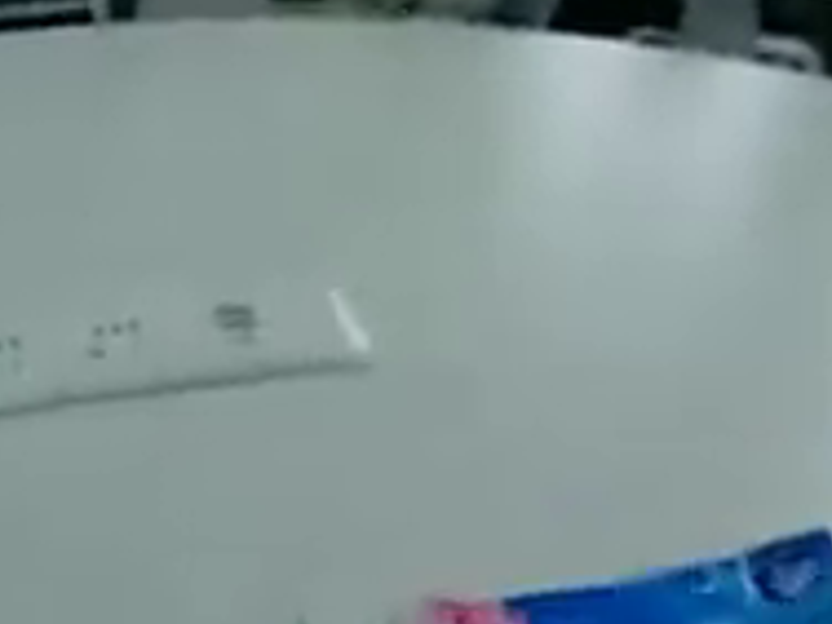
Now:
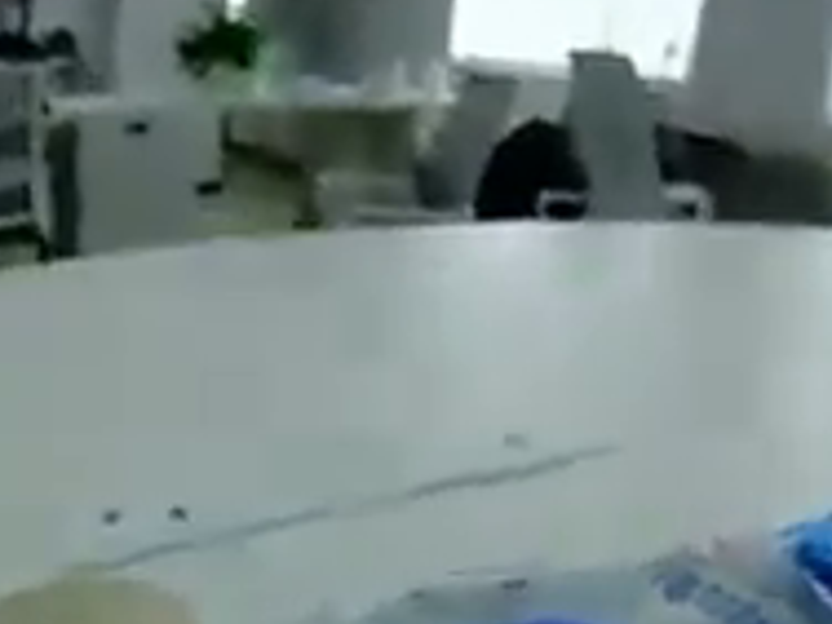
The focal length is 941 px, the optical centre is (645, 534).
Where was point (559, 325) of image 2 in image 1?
[481, 150]
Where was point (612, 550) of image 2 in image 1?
[239, 583]
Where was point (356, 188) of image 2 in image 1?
[447, 1]
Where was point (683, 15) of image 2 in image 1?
out of view
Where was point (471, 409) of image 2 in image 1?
[226, 262]
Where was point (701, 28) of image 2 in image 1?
out of view
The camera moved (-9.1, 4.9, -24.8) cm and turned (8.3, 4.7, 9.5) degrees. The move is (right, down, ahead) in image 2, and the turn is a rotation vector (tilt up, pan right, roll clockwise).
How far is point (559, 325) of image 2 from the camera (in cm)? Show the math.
Match in image 1: (481, 150)
Lens distortion: too large to triangulate
Estimated depth ≈ 74.9 cm
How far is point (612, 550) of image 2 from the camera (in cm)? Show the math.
Match in image 1: (239, 583)
Lens distortion: too large to triangulate
Estimated depth ≈ 44.0 cm
